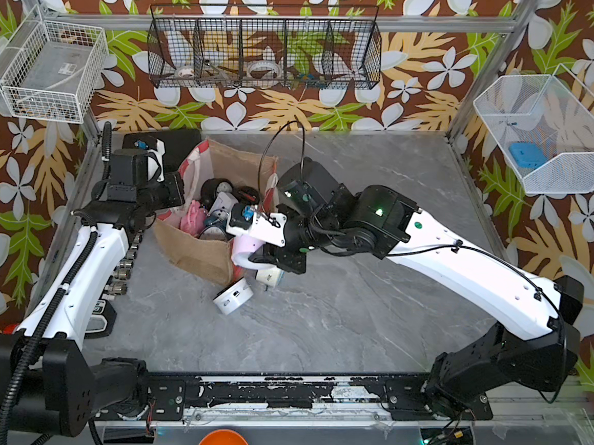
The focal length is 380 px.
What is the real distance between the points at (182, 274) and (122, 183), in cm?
38.9
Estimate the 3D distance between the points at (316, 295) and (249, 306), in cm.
16.2
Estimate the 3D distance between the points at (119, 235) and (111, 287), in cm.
39.9
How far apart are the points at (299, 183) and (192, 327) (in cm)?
52.9
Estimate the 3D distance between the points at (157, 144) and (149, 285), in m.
0.372
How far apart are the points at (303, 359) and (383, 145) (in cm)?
71.0
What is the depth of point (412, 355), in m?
0.813
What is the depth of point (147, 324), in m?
0.855
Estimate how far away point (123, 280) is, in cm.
90.1
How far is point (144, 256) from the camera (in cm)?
96.0
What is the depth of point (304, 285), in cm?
91.1
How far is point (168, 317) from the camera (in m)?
0.862
